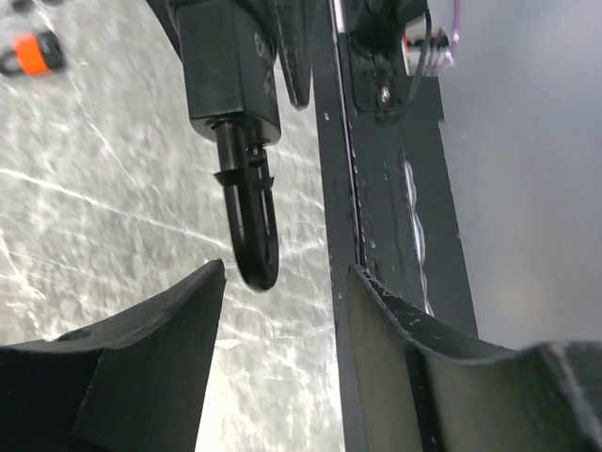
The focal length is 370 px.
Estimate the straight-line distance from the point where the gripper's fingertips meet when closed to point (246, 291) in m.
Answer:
0.258

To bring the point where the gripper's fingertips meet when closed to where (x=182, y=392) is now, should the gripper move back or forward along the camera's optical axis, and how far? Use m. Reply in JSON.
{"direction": "back", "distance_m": 0.049}

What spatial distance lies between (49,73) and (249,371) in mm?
416

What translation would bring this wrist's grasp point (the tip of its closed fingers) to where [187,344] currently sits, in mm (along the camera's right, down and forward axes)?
(-26, 15, -46)

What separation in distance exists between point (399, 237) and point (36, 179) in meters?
0.412

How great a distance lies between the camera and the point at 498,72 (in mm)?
485

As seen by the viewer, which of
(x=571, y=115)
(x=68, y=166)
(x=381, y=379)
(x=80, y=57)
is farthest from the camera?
(x=571, y=115)

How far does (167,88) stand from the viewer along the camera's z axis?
0.442 metres

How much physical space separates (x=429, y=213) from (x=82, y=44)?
467 millimetres

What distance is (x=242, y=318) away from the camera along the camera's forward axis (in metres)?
0.390

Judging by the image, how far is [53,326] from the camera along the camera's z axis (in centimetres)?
37.2

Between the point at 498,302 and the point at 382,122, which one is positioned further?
the point at 382,122

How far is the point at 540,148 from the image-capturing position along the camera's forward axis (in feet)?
1.526

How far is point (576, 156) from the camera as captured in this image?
467 mm

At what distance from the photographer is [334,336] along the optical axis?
0.394 m

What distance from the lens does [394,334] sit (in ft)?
0.260

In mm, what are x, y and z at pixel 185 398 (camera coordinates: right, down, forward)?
(-32, 48, 103)

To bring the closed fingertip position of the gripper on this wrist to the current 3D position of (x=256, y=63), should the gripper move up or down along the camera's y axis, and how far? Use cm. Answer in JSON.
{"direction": "up", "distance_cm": 6.5}

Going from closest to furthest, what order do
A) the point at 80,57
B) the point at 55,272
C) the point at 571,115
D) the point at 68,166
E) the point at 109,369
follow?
the point at 109,369, the point at 55,272, the point at 68,166, the point at 80,57, the point at 571,115

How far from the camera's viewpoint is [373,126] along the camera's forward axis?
1.480ft

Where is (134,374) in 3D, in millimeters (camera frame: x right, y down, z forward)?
(-33, 29, 72)

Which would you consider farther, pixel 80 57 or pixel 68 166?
pixel 80 57

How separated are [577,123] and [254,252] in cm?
54.7

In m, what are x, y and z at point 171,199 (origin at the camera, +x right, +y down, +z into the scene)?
(-0.144, -0.033, 0.412)

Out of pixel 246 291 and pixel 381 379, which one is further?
pixel 246 291

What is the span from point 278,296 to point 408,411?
1.111 feet

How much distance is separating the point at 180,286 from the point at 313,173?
334 mm
